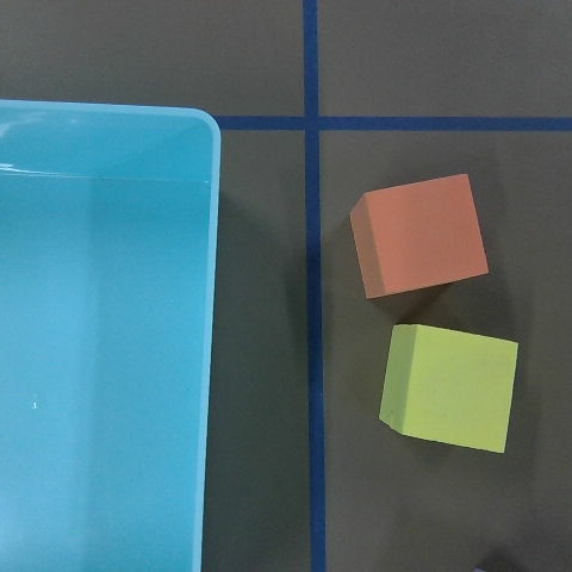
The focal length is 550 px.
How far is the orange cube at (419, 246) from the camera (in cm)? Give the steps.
Physical size ≈ 6.1 cm
Endpoints: (407, 184), (427, 286)
Apparent size = √((427 - 407)² + (286 - 184)²) = 104 px
Distance = focal length × physical size / apparent size = 550 × 6.1 / 104 = 32.3 cm
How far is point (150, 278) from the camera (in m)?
0.370
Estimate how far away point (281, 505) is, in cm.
36.6
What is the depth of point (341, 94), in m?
0.386
